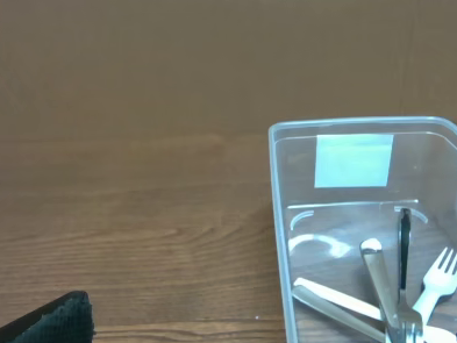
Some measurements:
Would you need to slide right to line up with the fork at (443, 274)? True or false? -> true
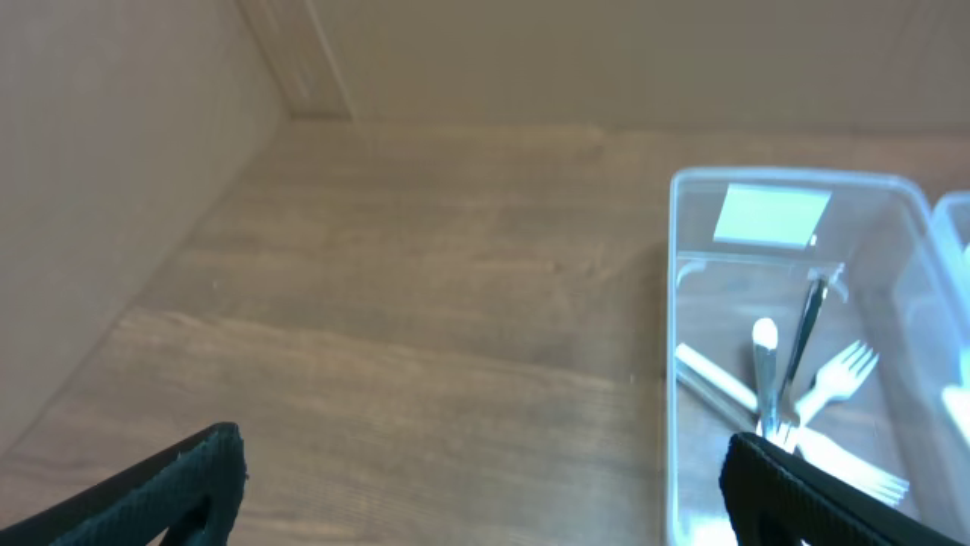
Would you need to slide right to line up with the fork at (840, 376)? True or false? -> true
